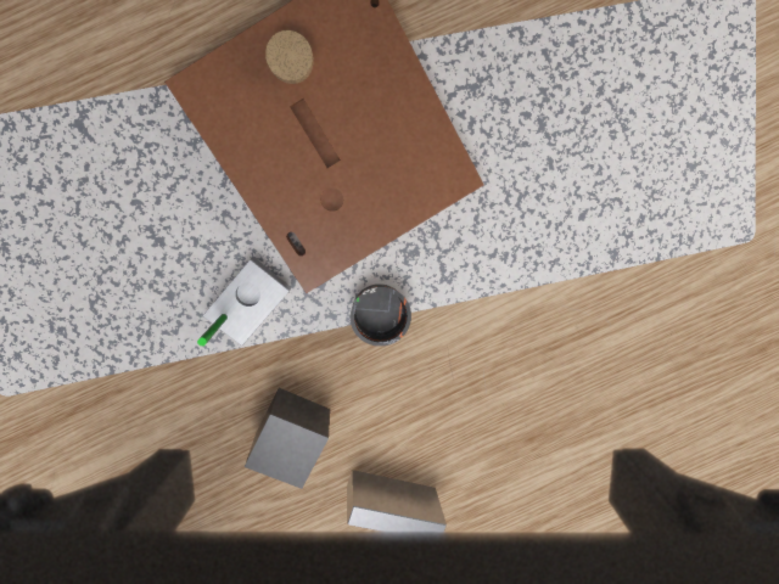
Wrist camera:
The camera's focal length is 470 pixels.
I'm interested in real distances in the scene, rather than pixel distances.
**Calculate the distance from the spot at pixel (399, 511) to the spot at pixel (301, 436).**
Around 111 mm.

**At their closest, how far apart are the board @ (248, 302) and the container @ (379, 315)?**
Around 52 mm.

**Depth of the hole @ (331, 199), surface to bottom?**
Around 4 mm.

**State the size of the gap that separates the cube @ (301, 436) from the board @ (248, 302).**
Around 51 mm.

